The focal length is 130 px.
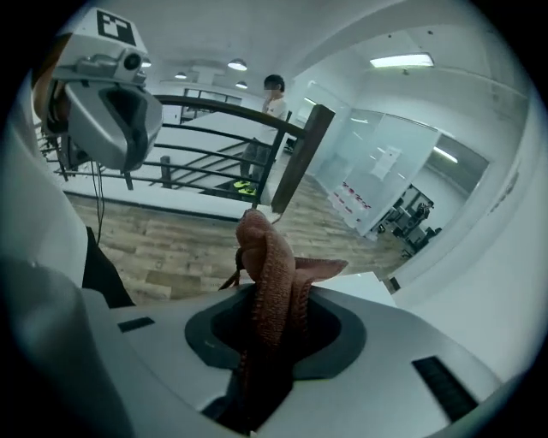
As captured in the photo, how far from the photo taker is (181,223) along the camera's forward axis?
1.101 meters

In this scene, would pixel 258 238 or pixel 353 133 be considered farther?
pixel 353 133

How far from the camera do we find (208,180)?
2.287 m

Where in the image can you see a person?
(271, 95)

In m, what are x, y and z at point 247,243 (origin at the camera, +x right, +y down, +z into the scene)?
(-0.024, 0.019, 0.107)

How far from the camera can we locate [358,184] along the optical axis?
2.459m

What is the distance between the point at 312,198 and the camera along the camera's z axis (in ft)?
8.785

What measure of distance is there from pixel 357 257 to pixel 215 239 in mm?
1905

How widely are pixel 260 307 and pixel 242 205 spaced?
147.9 centimetres

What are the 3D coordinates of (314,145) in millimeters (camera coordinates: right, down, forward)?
(342, -666, 1036)

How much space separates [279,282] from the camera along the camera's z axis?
0.262ft

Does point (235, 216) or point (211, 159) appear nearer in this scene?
point (235, 216)

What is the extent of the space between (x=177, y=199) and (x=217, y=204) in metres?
0.432

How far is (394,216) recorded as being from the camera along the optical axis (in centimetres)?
281.9

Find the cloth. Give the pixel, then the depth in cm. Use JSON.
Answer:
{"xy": [271, 277], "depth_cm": 8.1}

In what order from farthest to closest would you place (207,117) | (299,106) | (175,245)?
(299,106) → (207,117) → (175,245)

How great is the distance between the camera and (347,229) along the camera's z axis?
7.274 feet

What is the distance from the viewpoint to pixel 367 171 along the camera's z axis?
2279mm

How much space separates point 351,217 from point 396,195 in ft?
2.985
